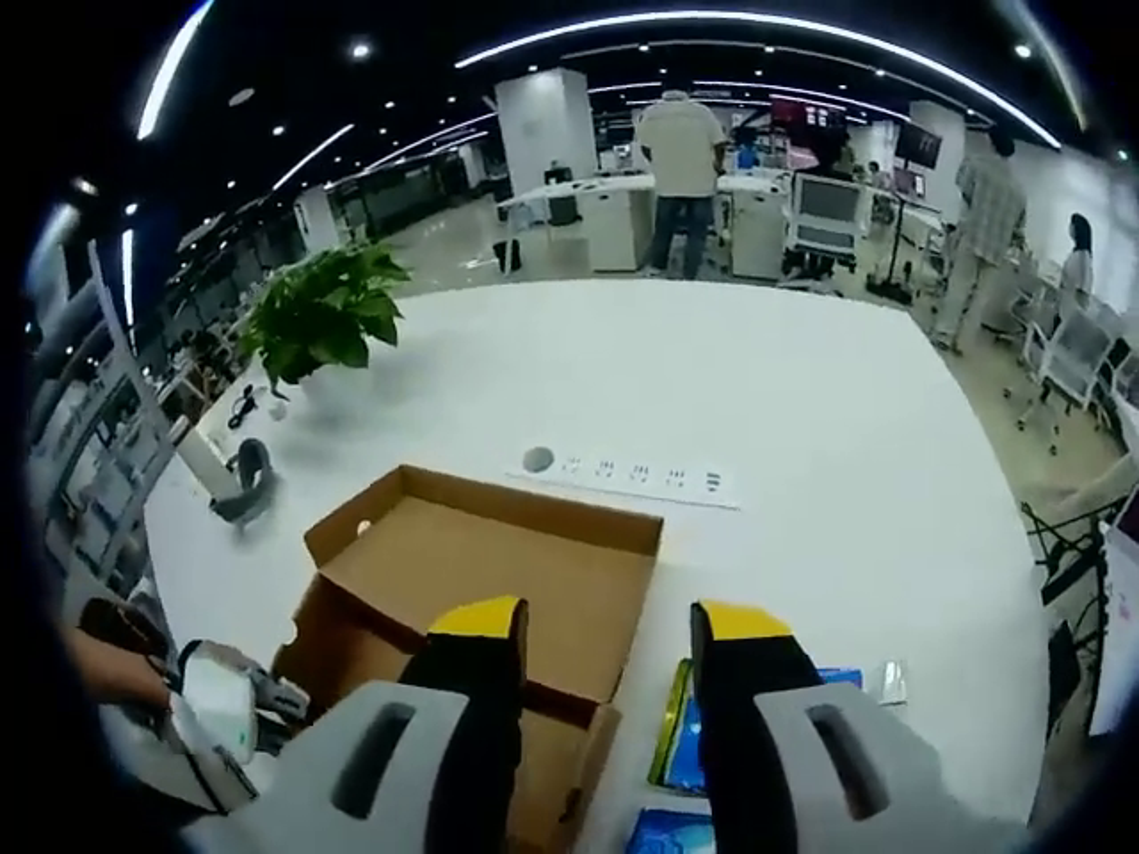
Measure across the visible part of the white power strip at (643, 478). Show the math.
Physical size ≈ 25.1 cm
Endpoints: (521, 464), (729, 488)
Apparent size = √((729 − 521)² + (488 − 464)²) = 209 px
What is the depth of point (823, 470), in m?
0.39
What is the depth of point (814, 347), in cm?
57.1
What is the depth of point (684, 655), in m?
0.28
